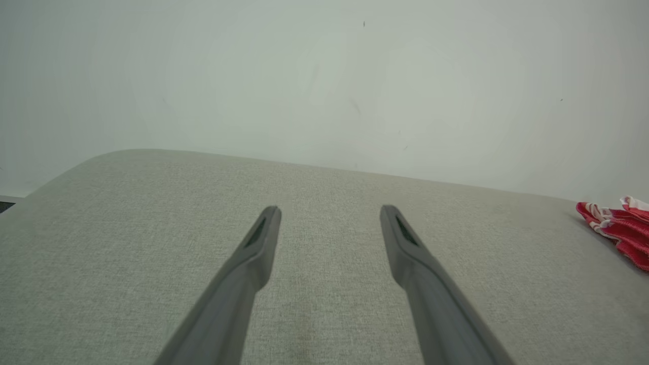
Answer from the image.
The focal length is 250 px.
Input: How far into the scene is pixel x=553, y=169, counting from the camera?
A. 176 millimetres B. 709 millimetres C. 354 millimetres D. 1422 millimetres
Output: B
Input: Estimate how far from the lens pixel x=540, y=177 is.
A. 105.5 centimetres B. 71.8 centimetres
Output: B
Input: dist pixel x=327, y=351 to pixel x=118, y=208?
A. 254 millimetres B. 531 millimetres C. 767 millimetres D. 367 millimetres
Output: A
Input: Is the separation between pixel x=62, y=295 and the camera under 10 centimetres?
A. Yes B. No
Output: B
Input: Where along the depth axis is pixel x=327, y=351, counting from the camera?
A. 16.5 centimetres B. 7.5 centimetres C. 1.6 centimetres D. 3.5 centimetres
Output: A
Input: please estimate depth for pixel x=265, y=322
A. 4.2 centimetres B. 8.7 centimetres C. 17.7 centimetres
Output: C
